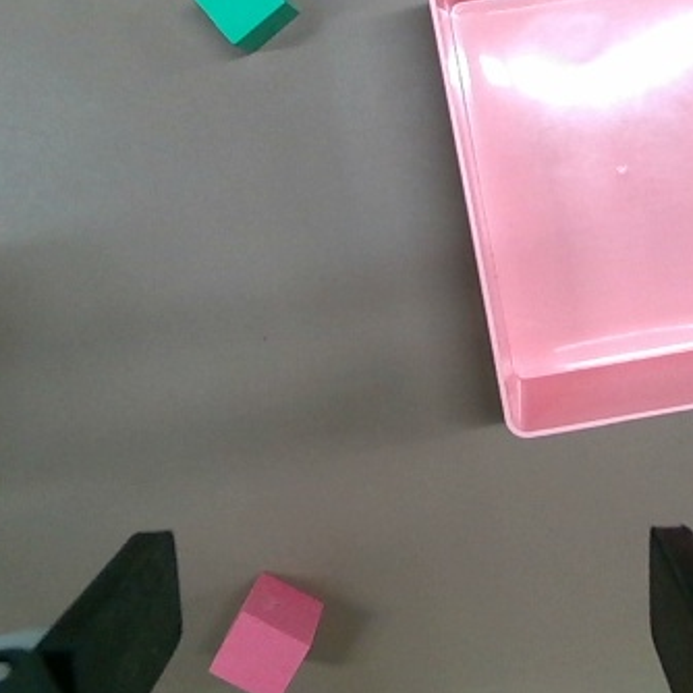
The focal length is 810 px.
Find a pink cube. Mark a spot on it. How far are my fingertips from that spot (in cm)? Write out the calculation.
Where the fingertips would meet: at (415, 540), depth ≈ 16.4 cm
Pink cube: at (270, 638), depth ≈ 61.8 cm
Forward = object depth − fingertip depth = 61.8 − 16.4 = 45.4 cm
Right of the fingertips ≈ -14.2 cm
Down from the fingertips ≈ 24.2 cm
Total distance = √(forward² + right² + down²) = √(45.4² + (-14.2)² + 24.2²) = 53.4 cm
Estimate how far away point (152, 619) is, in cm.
13.7
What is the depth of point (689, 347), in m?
0.64
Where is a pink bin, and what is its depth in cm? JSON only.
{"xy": [635, 77], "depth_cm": 61.1}
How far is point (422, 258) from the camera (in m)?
0.64
